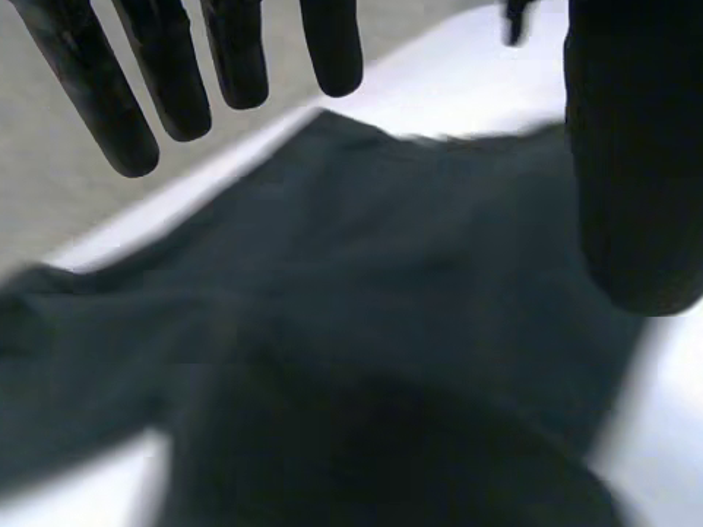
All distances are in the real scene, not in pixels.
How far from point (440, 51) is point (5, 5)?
23.44 inches

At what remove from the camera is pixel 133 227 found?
2.281ft

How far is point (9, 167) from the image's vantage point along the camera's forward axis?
66.6 cm

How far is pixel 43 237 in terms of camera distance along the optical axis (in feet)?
2.310

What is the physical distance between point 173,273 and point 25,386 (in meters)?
0.158

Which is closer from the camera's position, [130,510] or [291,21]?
[130,510]

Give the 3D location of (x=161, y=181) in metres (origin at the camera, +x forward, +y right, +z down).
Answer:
(0.772, -0.260, -0.112)

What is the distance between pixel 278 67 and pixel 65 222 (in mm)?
368

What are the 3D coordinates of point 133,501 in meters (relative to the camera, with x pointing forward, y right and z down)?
(0.354, -0.136, 0.149)

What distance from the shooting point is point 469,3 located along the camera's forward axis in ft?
3.375

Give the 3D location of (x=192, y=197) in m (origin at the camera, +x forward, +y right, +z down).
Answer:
(0.705, -0.198, -0.082)

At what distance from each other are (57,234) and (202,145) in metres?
0.224

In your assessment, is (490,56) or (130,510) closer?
(130,510)

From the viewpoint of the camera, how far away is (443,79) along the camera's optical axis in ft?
2.641

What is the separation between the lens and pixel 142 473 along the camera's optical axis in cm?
37.0

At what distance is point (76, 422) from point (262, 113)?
0.542 m

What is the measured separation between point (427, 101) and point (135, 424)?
54.7 centimetres

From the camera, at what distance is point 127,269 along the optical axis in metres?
0.571

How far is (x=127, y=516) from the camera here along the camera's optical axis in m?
0.347

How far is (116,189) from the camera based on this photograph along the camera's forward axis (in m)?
0.741
